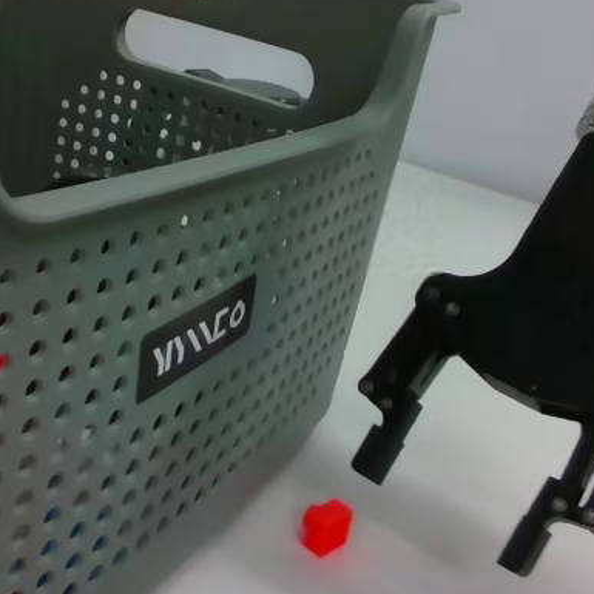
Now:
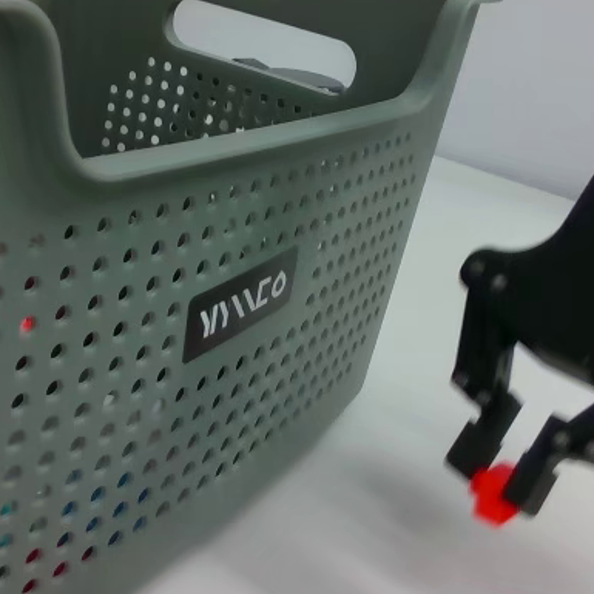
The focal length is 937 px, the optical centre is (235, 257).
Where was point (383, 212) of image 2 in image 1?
[345, 231]
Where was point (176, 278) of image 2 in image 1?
[126, 316]
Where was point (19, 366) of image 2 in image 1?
out of view
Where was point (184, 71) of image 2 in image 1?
[137, 85]
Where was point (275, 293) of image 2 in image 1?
[233, 324]
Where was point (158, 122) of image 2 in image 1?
[112, 137]
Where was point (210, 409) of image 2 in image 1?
[168, 448]
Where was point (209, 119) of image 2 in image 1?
[163, 133]
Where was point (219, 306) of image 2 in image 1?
[174, 341]
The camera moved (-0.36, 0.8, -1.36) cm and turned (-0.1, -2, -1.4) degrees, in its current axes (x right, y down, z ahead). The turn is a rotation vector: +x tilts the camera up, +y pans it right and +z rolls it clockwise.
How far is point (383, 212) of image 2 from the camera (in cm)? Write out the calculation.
Same point in image 1: (345, 231)
Lens distortion: small
Corrected for the turn = (345, 231) rotated by (0.1, 2, 1.4) degrees = (379, 232)
Shift in y = 232 − 212 = 20 px
Pixels from centre = 232 − 257 = -25 px
Depth = (focal length × move down − pixels from centre × move ahead) / shift = (937 × 0.8 − (-25) × (-1.36)) / 20 = (749.6 − 34) / 20 = 715.6 / 20 = 35.8 cm
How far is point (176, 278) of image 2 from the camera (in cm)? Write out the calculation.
Same point in image 1: (126, 316)
Lens distortion: small
Corrected for the turn = (126, 316) rotated by (0.1, 2, 1.4) degrees = (158, 312)
Shift in y = 312 − 278 = 34 px
Pixels from centre = 312 − 257 = 55 px
Depth = (focal length × move down − pixels from centre × move ahead) / shift = (937 × 0.8 − 55 × (-1.36)) / 34 = (749.6 − (-74.8)) / 34 = 824.4 / 34 = 24.2 cm
